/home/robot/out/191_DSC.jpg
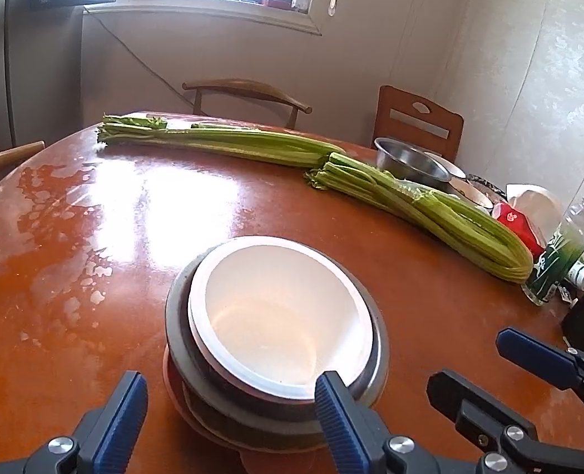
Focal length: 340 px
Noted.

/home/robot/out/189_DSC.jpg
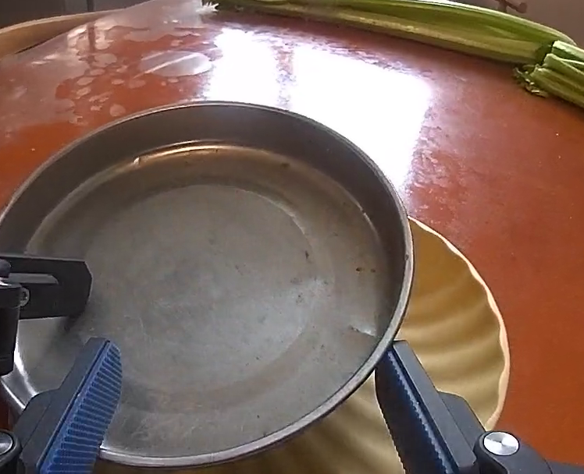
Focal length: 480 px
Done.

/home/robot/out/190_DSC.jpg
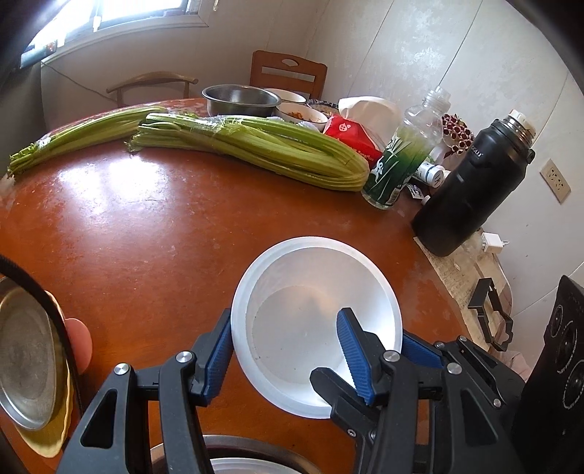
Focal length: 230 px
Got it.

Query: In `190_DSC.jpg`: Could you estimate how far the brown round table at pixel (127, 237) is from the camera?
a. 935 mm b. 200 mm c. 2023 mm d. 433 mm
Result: b
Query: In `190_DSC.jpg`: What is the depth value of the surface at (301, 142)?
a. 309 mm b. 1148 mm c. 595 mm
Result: a
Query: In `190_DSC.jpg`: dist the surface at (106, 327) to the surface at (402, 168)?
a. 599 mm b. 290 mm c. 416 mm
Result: c
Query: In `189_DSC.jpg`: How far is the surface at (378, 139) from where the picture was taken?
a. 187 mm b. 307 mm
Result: b
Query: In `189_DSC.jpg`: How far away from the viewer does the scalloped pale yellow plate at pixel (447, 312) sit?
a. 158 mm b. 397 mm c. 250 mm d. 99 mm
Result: a
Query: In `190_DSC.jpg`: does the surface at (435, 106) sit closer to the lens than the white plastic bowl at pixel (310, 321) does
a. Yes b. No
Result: b
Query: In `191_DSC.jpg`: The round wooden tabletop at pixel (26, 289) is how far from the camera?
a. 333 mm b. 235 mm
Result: b
